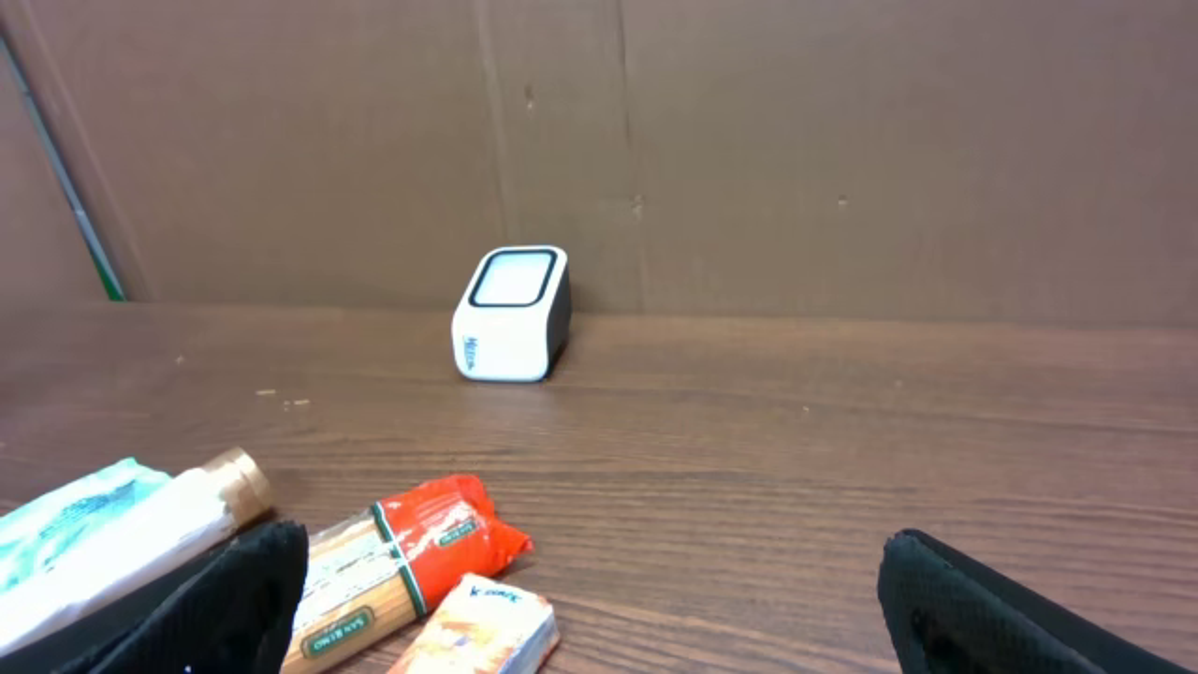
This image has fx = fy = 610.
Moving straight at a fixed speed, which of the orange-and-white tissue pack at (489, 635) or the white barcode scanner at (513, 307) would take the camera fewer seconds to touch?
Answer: the orange-and-white tissue pack
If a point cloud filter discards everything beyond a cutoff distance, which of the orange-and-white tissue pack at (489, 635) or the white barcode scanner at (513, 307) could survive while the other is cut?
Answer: the orange-and-white tissue pack
